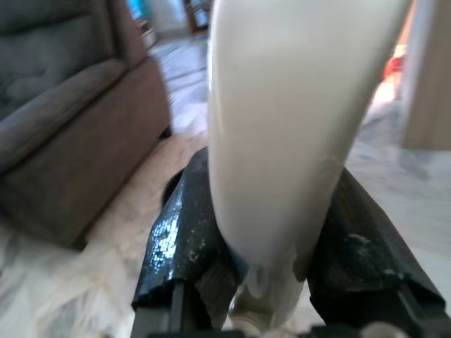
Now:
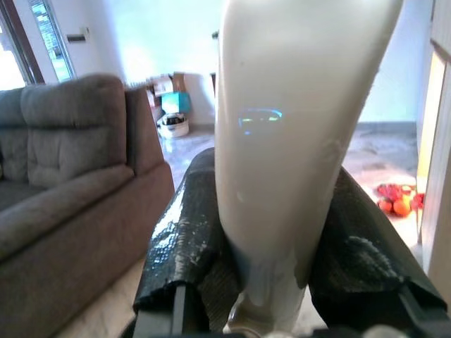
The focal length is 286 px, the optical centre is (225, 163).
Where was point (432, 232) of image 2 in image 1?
[414, 73]
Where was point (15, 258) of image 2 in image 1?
[42, 149]
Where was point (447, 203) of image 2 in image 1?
[431, 38]
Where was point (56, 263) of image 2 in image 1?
[79, 154]
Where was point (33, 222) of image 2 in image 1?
[48, 115]
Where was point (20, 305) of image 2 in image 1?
[59, 192]
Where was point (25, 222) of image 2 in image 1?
[40, 116]
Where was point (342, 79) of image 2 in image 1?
on the gripper
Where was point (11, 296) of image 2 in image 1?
[50, 183]
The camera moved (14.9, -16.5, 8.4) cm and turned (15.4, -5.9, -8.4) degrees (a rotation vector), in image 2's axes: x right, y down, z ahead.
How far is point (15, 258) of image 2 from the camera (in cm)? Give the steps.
Same point in image 1: (42, 149)
Lens distortion: small
Corrected for the turn = (42, 149) rotated by (-15.4, 5.9, 8.4) degrees = (78, 202)
Shift in x = 78 - 15 = 63 px
Pixels from centre = 78 - 225 = -147 px
Depth = (focal length × move right - pixels from centre × move ahead) / shift = (286 × 14.9 - (-147) × 8.4) / 63 = (4261.4 - (-1234.8)) / 63 = 5496.2 / 63 = 87.2 cm
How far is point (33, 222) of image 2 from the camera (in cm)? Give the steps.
Same point in image 1: (48, 115)
Lens distortion: small
Corrected for the turn = (48, 115) rotated by (-15.4, 5.9, 8.4) degrees = (92, 171)
Shift in x = 92 - 33 = 59 px
Pixels from centre = 92 - 225 = -133 px
Depth = (focal length × move right - pixels from centre × move ahead) / shift = (286 × 14.9 - (-133) × 8.4) / 59 = (4261.4 - (-1117.2)) / 59 = 5378.6 / 59 = 91.2 cm
